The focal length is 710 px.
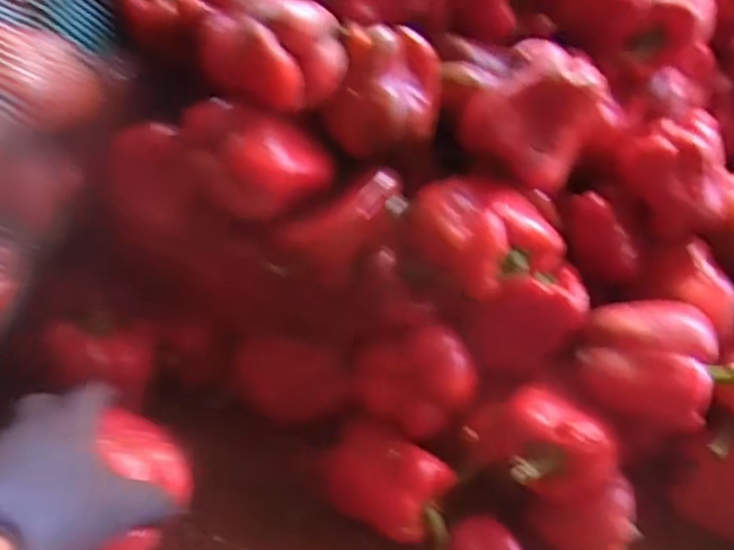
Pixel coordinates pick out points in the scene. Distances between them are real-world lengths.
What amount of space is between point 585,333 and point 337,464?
231 mm

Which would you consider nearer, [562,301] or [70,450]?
[70,450]

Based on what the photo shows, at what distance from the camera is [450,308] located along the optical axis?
0.610 meters

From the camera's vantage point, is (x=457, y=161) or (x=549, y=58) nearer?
(x=549, y=58)

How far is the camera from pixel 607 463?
20.90 inches

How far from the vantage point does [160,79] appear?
1.934ft

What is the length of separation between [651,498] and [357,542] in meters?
0.237

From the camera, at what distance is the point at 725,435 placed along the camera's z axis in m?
0.565

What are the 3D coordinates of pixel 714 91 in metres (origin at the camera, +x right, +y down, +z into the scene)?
(0.306, -0.162, 0.647)

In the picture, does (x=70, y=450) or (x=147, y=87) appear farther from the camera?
(x=147, y=87)

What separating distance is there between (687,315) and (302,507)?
1.119ft

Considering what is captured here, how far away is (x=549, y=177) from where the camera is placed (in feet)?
1.788

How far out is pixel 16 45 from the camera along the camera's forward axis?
498 millimetres

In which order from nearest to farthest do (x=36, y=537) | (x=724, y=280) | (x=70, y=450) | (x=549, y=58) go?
(x=36, y=537)
(x=70, y=450)
(x=549, y=58)
(x=724, y=280)

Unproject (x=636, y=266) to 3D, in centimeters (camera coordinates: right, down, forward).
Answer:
(22.0, -0.7, 59.7)

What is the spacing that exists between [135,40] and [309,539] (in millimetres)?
435

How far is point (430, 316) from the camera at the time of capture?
564mm

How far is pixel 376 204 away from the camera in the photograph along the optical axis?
53.4 cm

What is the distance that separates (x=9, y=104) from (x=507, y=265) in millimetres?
373

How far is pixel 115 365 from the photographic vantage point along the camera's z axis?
0.598 meters

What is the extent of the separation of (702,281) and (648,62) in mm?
199

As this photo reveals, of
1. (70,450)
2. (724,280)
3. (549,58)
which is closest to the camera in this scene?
(70,450)

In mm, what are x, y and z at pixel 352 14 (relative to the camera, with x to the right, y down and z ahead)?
(-12, -202, 549)
